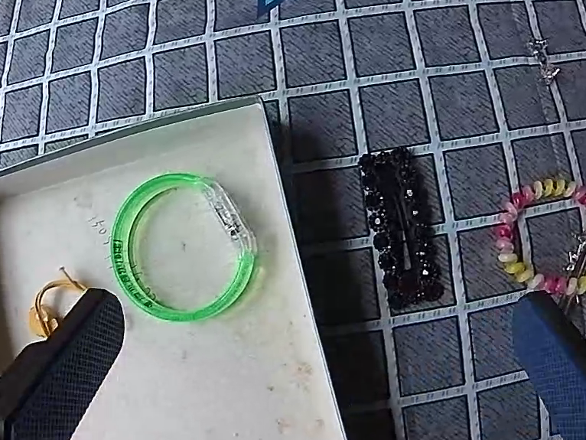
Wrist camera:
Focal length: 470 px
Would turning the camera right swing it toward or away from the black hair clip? Toward.
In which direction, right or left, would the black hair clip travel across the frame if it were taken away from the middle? Right.
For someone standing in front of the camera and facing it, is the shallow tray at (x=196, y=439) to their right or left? Right.
